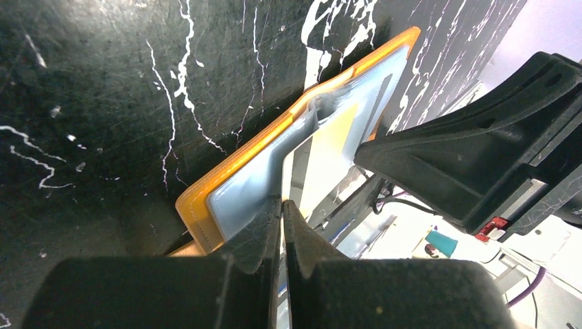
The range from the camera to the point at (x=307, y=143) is 13.6 cm.
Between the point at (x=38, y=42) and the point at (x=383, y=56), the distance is 14.2 cm.
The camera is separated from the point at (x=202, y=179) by 10.7 cm.
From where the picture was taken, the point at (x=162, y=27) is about 7.0 cm away.
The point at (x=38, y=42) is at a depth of 5.4 cm.
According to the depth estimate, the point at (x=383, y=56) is 15.3 cm from the camera.
